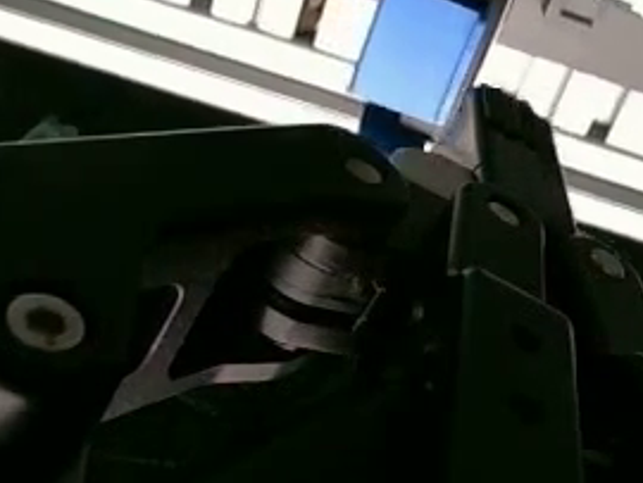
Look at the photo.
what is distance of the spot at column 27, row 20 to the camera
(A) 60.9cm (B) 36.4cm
B

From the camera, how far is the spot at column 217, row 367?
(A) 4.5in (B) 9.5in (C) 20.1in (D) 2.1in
A

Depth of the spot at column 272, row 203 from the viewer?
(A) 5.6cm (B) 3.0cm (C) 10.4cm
C

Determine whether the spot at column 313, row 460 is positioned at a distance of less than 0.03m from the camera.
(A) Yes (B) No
B

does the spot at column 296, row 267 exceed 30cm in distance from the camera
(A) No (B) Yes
A

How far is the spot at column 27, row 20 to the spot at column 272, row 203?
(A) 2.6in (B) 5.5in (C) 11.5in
C

